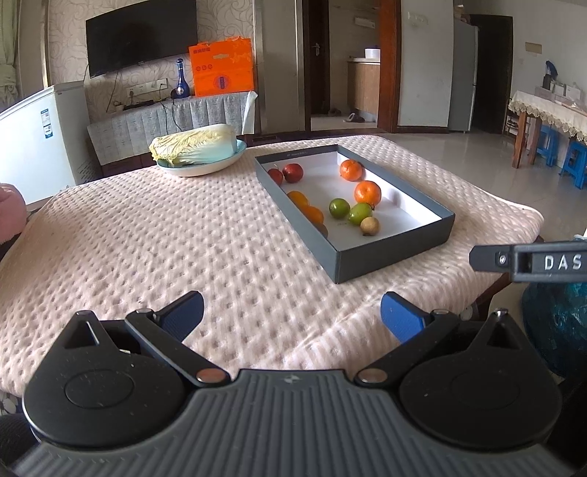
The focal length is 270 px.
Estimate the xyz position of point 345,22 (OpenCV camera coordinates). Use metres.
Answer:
(0.707, -2.797, 2.865)

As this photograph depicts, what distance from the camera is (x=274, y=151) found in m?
0.64

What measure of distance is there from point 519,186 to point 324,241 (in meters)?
2.40

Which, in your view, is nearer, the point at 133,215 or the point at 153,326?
the point at 153,326

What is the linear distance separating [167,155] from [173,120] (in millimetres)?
1342

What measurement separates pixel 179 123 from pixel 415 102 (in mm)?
2375

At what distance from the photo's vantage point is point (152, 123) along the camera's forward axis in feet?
5.22

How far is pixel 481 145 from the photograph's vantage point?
2.63 metres

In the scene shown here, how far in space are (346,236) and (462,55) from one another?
3514mm

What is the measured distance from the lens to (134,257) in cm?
31.7

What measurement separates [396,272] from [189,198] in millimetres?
351

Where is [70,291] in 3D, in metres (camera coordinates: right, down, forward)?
(-0.284, 0.078, 0.257)

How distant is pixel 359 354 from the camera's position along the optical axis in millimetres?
191

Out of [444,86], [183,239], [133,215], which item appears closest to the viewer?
[183,239]

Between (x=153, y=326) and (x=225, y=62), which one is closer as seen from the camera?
(x=153, y=326)

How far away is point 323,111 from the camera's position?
137.32 inches

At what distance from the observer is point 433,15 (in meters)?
1.95

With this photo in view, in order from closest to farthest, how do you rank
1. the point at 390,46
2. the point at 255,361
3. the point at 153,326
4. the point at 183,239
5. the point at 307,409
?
the point at 307,409 < the point at 153,326 < the point at 255,361 < the point at 183,239 < the point at 390,46

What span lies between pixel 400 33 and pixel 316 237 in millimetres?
2823

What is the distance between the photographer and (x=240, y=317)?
0.788 feet

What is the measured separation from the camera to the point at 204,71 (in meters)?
1.52

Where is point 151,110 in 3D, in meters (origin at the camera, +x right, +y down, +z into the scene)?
(-0.948, -0.800, 1.541)

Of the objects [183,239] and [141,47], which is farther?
[141,47]
